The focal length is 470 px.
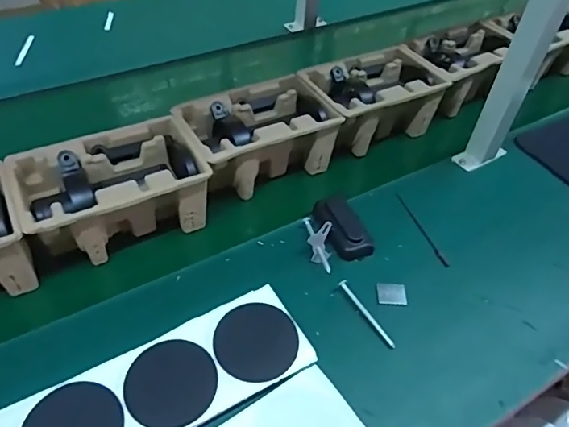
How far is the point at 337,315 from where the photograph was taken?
579mm

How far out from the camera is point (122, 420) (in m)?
0.461

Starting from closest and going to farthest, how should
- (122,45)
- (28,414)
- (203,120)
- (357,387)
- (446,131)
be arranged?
(28,414), (357,387), (203,120), (446,131), (122,45)

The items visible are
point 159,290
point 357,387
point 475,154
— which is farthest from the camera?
point 475,154

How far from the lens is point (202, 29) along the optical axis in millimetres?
1153

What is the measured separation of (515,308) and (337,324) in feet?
0.776

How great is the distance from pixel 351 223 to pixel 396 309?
13.3 cm

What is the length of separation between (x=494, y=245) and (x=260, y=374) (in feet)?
1.330

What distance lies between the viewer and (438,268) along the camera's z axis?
0.640 metres

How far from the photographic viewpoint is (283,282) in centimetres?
60.7

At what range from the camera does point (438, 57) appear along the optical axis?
892 millimetres

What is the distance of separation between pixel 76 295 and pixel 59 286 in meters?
0.024

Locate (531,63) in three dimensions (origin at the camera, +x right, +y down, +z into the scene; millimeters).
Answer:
(350, -213, 666)

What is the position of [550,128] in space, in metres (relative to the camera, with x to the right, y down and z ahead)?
(0.498, -0.159, 0.878)

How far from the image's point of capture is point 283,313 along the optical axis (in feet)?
1.833

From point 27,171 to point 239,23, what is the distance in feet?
2.424

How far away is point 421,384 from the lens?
1.741 feet

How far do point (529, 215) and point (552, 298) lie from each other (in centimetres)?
16.6

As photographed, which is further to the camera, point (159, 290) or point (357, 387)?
point (159, 290)

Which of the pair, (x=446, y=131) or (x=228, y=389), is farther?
(x=446, y=131)

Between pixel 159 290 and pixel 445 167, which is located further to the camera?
pixel 445 167

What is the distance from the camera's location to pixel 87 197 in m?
0.576

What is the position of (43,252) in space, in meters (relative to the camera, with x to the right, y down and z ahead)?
(-0.311, 0.051, 0.608)
